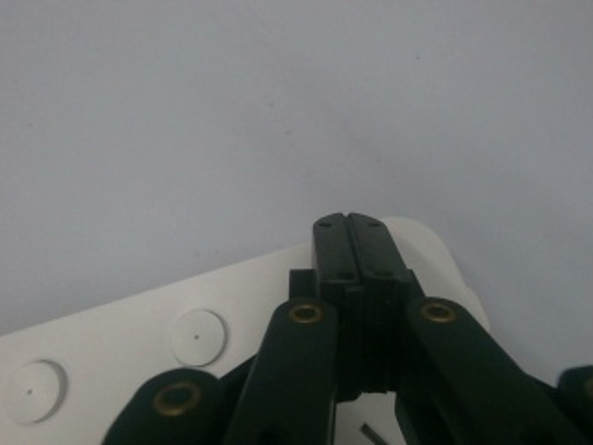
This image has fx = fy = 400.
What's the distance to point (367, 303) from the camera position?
approx. 72 mm

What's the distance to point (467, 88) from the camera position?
approx. 172 mm

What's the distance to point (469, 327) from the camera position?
approx. 65 mm

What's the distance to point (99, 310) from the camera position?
approx. 109 mm

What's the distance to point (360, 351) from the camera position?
approx. 74 mm

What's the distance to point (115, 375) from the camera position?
approx. 104 mm

